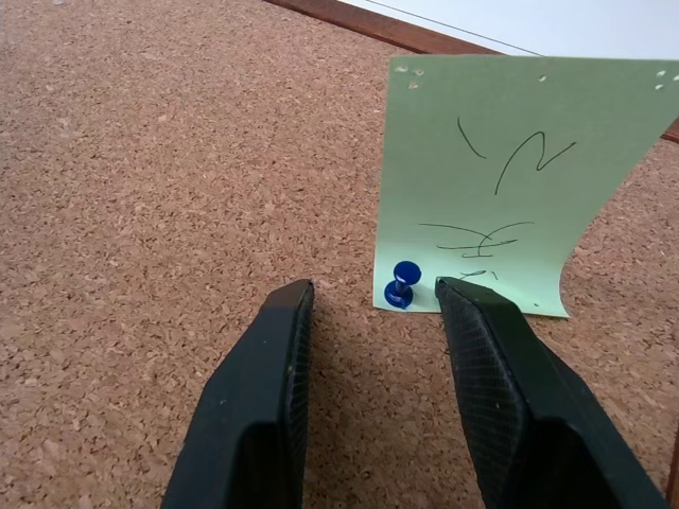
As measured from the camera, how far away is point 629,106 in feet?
0.241

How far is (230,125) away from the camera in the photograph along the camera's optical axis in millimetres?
150

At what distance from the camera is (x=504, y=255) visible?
0.336 feet

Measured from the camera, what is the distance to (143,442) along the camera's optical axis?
0.288 ft

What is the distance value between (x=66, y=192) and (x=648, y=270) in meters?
0.175

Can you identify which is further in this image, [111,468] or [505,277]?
[505,277]

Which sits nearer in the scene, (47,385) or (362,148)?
(47,385)

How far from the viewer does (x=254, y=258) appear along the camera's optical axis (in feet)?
0.381

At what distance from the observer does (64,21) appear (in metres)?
0.194

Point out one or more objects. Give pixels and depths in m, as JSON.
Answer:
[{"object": "pale green note", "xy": [500, 180], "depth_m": 0.089}, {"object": "blue pushpin", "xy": [400, 288], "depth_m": 0.106}]

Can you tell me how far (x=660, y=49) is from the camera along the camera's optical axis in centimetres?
20.9

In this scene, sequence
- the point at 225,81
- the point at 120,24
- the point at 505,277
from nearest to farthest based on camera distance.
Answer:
the point at 505,277 < the point at 225,81 < the point at 120,24

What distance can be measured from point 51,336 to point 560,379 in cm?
11.0

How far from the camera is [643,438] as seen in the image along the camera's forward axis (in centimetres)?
9.0

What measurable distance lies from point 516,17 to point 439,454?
0.233m

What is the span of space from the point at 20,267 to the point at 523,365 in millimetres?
126

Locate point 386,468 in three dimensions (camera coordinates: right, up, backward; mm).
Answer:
(11, -44, -86)

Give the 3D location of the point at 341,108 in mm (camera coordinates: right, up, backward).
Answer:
(3, 55, -157)
